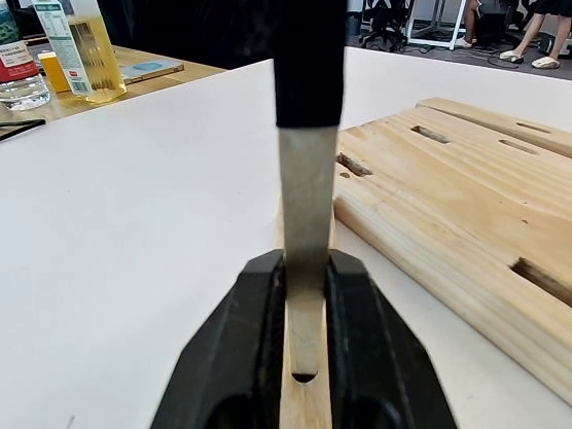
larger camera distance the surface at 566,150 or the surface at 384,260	surface at 566,150
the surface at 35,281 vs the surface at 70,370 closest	surface at 70,370
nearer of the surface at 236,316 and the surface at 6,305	surface at 236,316
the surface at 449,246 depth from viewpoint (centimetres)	16.0
